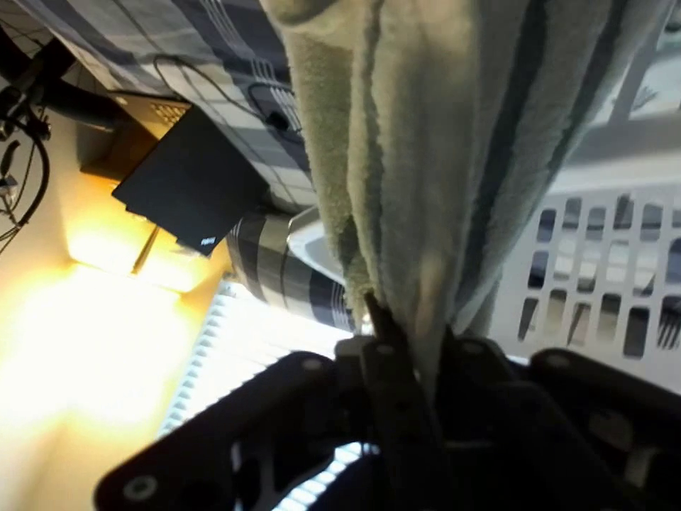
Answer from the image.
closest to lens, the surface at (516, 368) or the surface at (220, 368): The surface at (516, 368)
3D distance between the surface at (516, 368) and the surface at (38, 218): 6 ft
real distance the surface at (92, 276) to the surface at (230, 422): 7 ft
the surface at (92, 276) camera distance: 7 ft
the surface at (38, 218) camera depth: 6 ft
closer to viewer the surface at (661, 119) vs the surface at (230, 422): The surface at (230, 422)
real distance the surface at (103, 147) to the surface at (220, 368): 3 ft
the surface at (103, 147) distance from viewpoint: 6 ft
